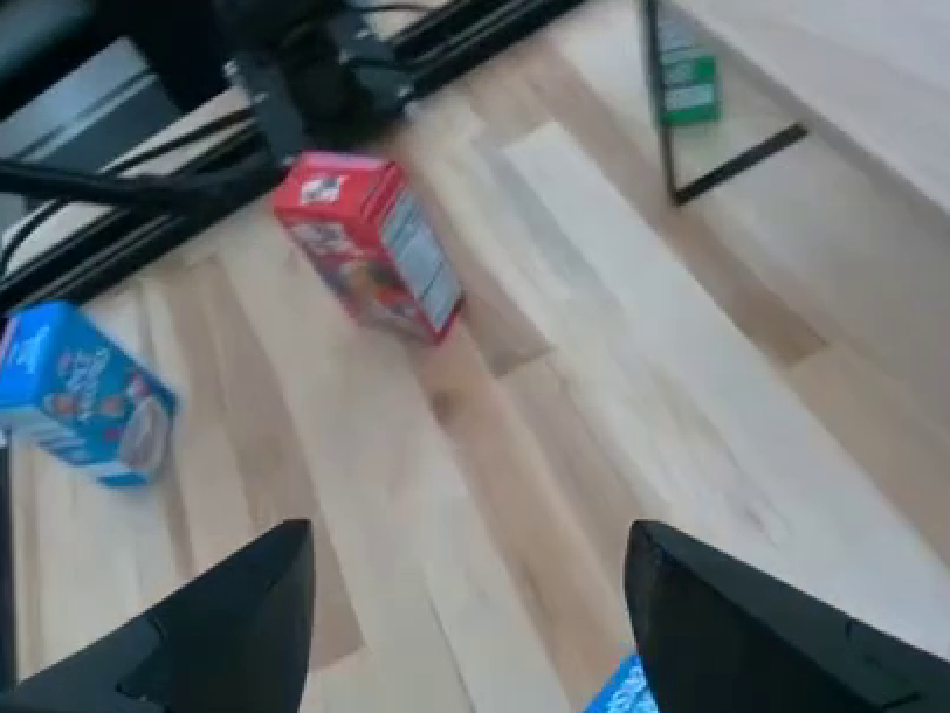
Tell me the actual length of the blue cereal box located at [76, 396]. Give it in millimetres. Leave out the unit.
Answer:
126
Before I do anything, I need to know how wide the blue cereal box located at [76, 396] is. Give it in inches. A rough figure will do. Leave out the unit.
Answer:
3
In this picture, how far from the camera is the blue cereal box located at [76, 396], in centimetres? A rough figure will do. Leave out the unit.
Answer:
47
